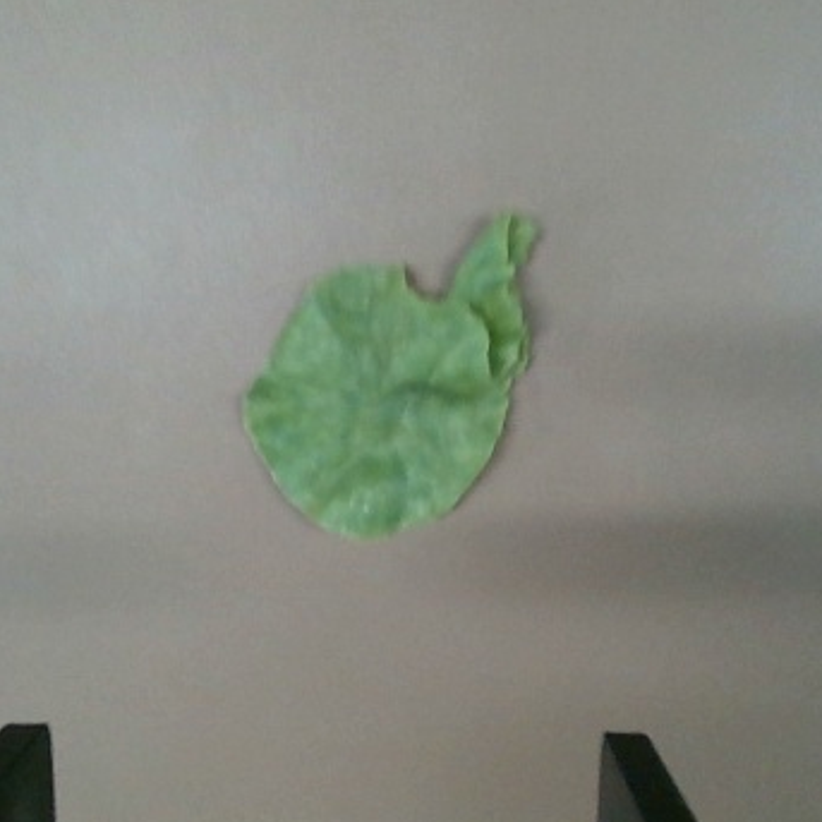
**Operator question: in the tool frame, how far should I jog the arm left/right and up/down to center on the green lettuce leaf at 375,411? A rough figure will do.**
Right by 1 centimeter, then up by 5 centimeters

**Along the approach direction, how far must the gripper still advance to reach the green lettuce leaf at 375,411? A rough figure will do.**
Approximately 24 centimeters

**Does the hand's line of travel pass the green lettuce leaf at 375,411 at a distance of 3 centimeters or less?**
No

